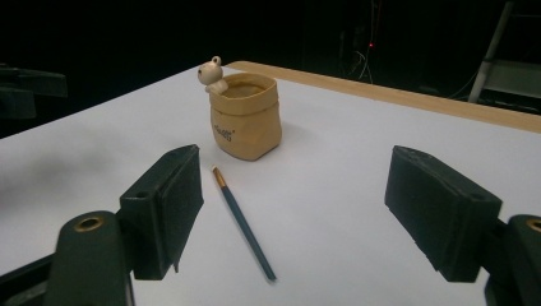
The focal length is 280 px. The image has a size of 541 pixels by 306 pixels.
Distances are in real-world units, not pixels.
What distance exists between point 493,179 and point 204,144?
304mm

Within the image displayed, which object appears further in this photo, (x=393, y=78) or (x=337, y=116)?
(x=393, y=78)

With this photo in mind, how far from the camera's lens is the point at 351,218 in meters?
0.231

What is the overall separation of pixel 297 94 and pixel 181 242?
39.1cm

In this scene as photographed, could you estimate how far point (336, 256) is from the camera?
203mm

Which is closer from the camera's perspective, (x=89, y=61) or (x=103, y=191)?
(x=103, y=191)

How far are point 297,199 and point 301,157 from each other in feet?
0.215

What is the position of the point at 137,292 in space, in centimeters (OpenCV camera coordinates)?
(-9.4, 9.9, 19.6)

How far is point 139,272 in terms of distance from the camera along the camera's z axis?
7.3 centimetres

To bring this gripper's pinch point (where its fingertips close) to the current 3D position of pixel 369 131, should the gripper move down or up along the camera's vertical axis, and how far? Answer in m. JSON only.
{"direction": "up", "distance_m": 0.035}

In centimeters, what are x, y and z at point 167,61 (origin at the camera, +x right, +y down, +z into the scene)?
(-33.9, -30.7, 92.0)

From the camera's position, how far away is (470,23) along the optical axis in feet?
4.408

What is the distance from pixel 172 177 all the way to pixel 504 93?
1723 millimetres

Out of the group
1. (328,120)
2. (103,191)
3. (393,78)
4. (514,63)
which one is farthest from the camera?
(393,78)

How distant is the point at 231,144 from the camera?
0.304 m

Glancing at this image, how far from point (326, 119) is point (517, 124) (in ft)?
0.794

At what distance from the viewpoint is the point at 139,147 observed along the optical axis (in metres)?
0.358

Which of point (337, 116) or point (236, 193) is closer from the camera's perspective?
point (236, 193)

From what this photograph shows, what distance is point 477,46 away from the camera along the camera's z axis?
1.346 meters

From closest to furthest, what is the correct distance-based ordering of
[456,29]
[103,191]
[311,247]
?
[311,247] < [103,191] < [456,29]

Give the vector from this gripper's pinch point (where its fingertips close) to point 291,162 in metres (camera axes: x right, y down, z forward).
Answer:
(0.015, 0.001, 0.191)

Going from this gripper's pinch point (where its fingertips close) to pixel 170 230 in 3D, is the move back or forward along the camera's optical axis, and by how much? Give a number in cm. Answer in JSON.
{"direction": "back", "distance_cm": 3.7}

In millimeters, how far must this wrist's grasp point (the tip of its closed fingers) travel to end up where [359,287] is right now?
118

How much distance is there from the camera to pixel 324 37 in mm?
1442

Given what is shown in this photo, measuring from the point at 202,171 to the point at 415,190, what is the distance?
24.9cm

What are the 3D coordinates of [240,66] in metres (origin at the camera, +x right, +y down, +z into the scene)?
(-0.067, -0.203, 0.645)

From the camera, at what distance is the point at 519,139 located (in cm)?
29.3
